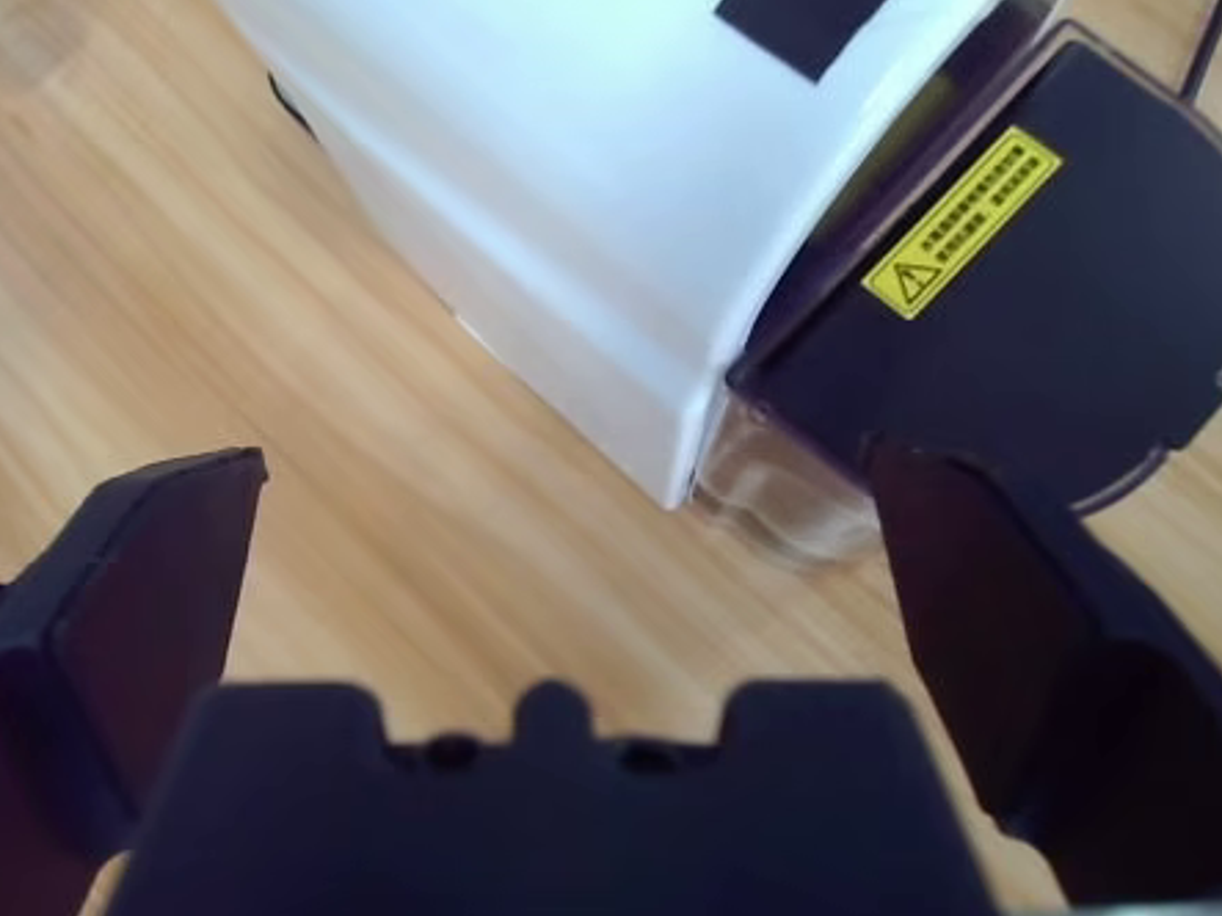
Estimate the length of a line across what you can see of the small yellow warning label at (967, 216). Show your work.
Real span ≈ 4.6 cm
Endpoints: (886, 302), (1038, 143)
Span in pixels = √((1038 − 886)² + (302 − 143)²) = 220 px
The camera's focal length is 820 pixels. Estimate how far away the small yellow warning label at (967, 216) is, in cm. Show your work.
Depth = focal length × real span ÷ span in pixels = 820 × 4.6 ÷ 220 = 17.1 cm
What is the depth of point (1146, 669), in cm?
7.3
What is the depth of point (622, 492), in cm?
33.5
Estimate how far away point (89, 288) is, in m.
0.375
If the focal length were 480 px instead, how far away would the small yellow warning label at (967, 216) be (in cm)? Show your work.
Depth = focal length × real span ÷ span in pixels = 480 × 4.6 ÷ 220 = 10.0 cm
